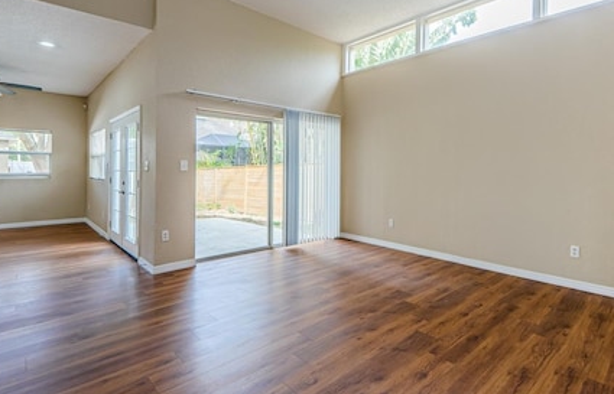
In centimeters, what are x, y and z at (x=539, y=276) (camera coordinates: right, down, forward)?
(262, 87, 373)

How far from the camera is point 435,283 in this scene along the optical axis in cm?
371

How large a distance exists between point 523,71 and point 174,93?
4.12 meters

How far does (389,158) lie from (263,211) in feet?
6.97

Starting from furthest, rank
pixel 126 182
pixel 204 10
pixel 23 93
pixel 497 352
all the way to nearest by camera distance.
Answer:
1. pixel 23 93
2. pixel 126 182
3. pixel 204 10
4. pixel 497 352

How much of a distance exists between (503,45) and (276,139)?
3.28 meters

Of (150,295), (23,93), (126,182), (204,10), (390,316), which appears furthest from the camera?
(23,93)

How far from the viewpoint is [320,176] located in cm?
566

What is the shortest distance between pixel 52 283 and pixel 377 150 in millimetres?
4465

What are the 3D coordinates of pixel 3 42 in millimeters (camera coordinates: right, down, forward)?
(-3815, -1981, 4364)

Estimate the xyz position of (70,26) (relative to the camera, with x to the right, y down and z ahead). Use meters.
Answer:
(-2.70, -1.98, 3.90)

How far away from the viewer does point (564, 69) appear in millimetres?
3372

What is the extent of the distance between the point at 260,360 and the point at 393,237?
11.2ft

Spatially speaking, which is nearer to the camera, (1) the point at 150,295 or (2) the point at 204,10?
(1) the point at 150,295

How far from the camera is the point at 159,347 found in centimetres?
250

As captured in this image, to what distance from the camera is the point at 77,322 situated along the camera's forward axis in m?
2.91

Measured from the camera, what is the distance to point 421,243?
486 centimetres

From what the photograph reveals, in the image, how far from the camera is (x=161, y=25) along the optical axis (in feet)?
12.8

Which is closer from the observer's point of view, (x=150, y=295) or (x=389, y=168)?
(x=150, y=295)

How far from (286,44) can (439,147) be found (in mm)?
2772

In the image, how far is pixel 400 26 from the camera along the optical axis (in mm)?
4927

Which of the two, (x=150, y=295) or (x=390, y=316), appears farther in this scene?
(x=150, y=295)

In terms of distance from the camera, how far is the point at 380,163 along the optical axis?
5356 mm
